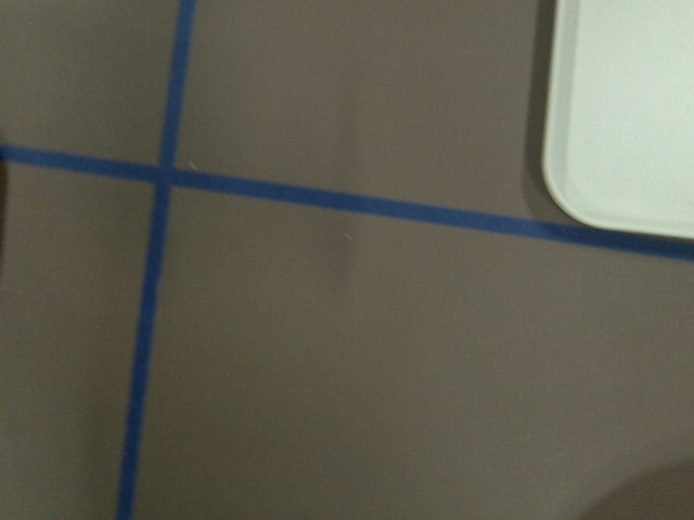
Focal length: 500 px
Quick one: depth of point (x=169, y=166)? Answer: 30.2 centimeters.
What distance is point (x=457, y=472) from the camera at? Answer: 28.6 centimeters.
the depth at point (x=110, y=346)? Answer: 29.9 centimeters.
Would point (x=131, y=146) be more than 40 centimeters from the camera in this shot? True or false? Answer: False.
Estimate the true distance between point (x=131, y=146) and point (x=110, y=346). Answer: 12.0 centimeters.
